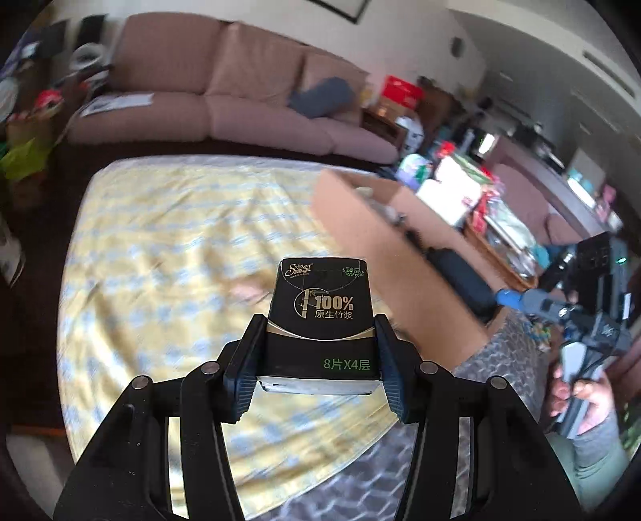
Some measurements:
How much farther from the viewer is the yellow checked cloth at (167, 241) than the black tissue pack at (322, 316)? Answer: ~0.159 meters
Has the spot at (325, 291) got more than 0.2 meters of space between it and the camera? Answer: No
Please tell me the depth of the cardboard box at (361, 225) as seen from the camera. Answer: ~0.351 meters
